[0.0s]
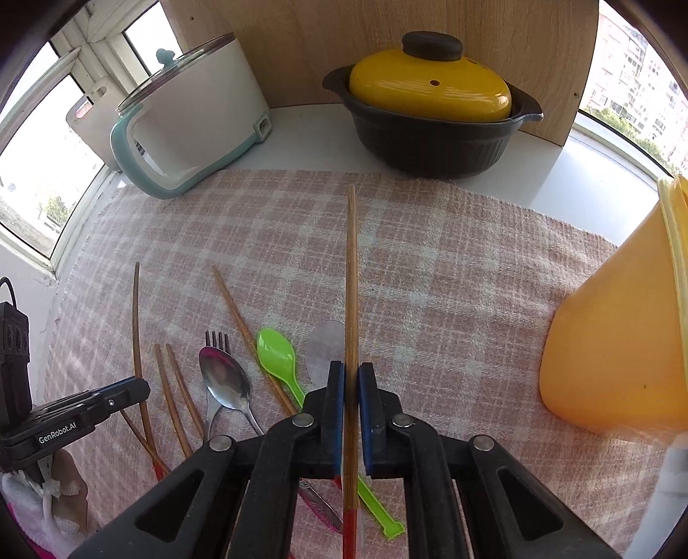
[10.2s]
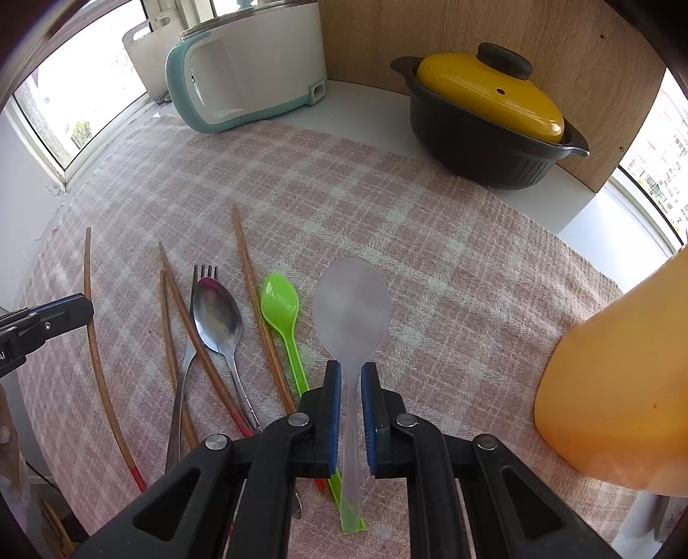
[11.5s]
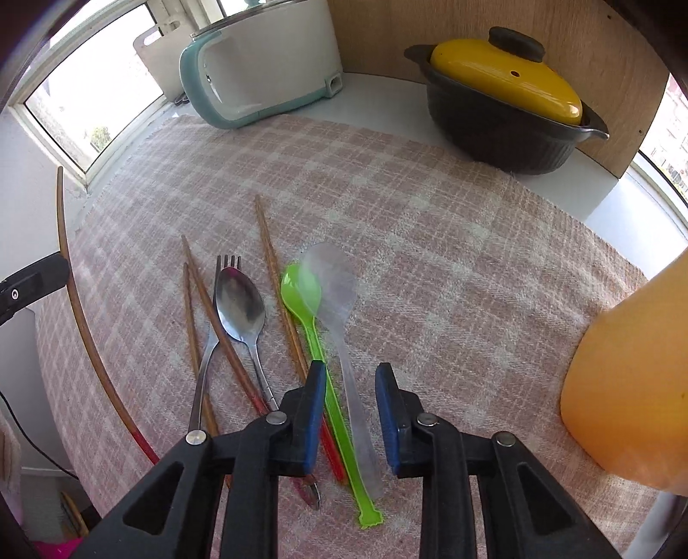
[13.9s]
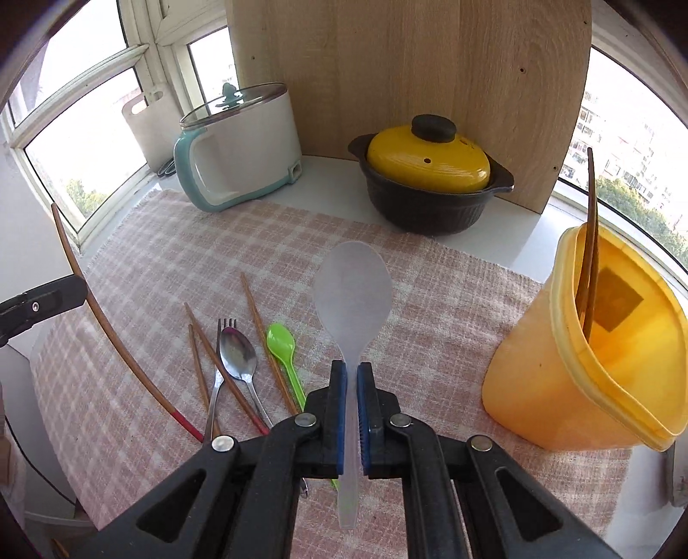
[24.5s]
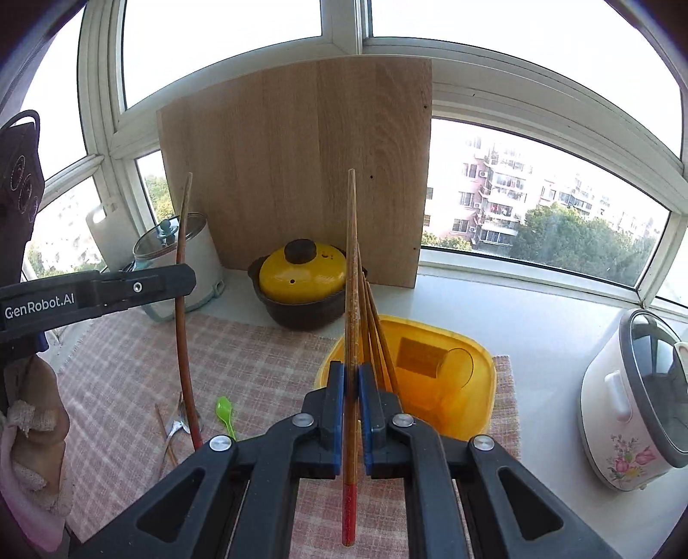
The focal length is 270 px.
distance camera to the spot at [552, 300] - 46.3 centimetres.
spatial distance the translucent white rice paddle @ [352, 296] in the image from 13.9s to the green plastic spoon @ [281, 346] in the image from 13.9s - 12.9 centimetres.
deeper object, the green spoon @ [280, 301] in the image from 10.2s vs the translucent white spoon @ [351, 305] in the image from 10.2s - The green spoon.
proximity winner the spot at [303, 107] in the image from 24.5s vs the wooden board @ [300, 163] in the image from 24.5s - The spot at [303, 107] in the image from 24.5s.
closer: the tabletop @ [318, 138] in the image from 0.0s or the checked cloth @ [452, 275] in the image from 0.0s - The checked cloth.
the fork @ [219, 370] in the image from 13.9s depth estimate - 22.2 centimetres.
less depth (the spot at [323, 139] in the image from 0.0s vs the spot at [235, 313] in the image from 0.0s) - The spot at [235, 313] in the image from 0.0s.
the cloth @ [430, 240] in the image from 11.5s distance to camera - 16.9 centimetres.
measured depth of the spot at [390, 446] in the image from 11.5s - 7.4 centimetres.
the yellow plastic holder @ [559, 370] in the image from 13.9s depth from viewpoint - 8.7 centimetres.
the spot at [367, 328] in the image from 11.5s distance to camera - 15.6 centimetres.
